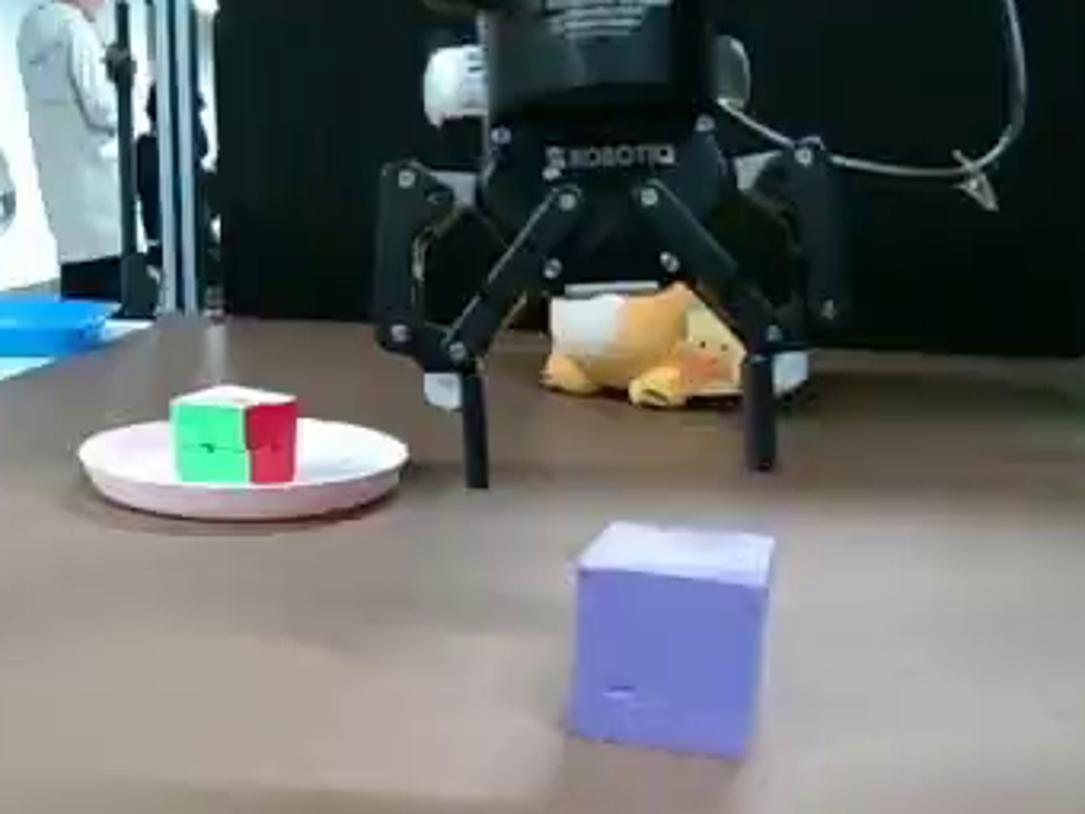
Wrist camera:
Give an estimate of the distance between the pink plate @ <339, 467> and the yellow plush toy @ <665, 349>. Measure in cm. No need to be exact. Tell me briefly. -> Straight line: 39cm.
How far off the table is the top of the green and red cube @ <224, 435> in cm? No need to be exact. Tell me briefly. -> Its top is 6cm up.
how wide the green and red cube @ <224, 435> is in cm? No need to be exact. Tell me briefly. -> I'd say 7cm.
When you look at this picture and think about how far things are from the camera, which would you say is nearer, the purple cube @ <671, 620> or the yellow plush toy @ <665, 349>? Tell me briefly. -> Pretty sure it's the purple cube.
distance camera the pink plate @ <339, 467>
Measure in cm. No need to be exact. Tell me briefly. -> I'd say 73cm.
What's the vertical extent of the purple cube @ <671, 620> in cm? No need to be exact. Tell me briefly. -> It's 6cm tall.
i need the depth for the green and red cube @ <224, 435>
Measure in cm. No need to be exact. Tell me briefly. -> Approximately 67cm.
